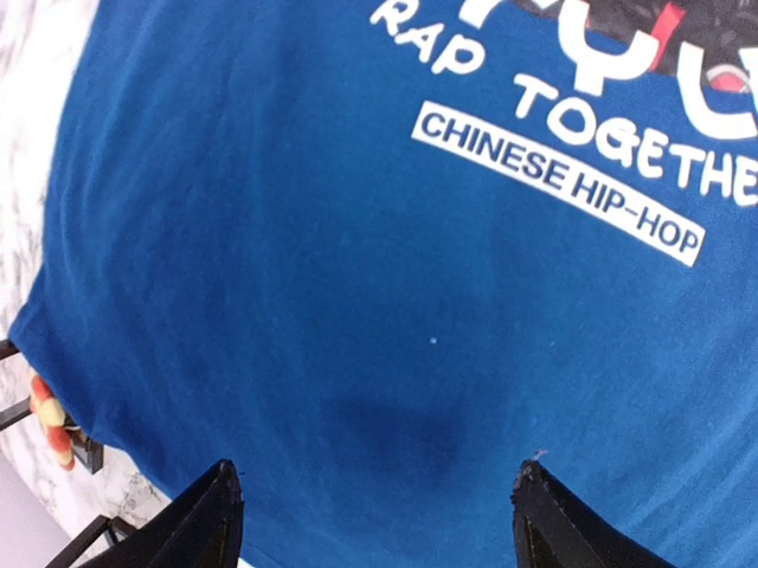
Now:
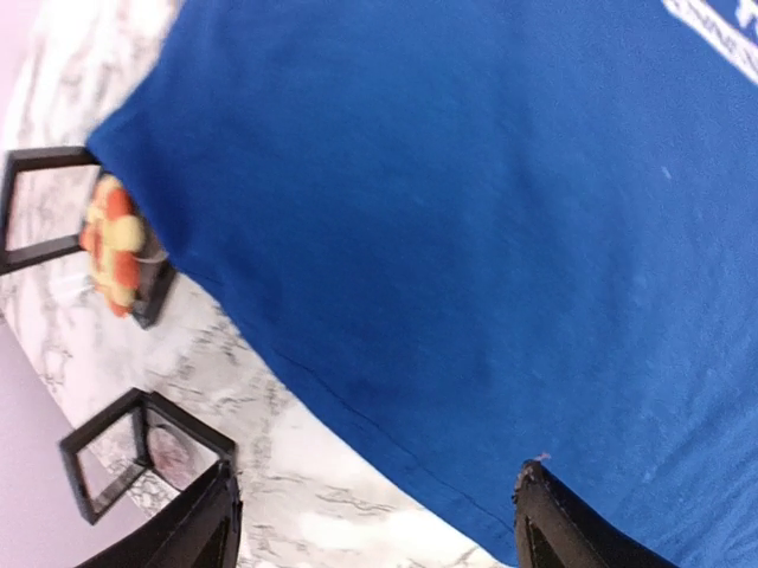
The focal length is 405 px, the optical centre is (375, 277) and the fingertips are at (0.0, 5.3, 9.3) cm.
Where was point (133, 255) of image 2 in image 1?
[61, 427]
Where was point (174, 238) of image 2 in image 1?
[85, 415]
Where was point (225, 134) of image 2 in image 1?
[99, 328]
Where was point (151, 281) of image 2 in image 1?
[84, 440]
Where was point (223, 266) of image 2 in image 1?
[119, 437]
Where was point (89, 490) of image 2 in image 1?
out of view
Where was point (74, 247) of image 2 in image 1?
[27, 412]
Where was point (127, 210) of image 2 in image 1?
[48, 393]
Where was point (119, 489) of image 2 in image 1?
out of view
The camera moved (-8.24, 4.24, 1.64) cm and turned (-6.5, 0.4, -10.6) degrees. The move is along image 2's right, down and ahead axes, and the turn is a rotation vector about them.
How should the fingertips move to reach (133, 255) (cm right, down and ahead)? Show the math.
In image 1: (61, 427)
Lens distortion: too large to triangulate
Depth ≈ 16.5 cm
Right of the camera ≈ -11.3 cm
Down from the camera ≈ -1.1 cm
From the fingertips = (right, down, depth) - fingertips = (-11.3, -1.1, 16.5) - (0.0, 5.3, 9.3) = (-11.3, -6.4, 7.2) cm
Would closing now pinch that exact spot? no
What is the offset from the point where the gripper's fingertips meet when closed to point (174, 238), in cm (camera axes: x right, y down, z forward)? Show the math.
In image 1: (85, 415)
Lens distortion: too large to triangulate
Depth ≈ 16.2 cm
Right of the camera ≈ -8.8 cm
Down from the camera ≈ -1.7 cm
From the fingertips = (right, down, depth) - fingertips = (-8.8, -1.7, 16.2) - (0.0, 5.3, 9.3) = (-8.8, -7.0, 6.9) cm
Would closing now pinch that exact spot? no
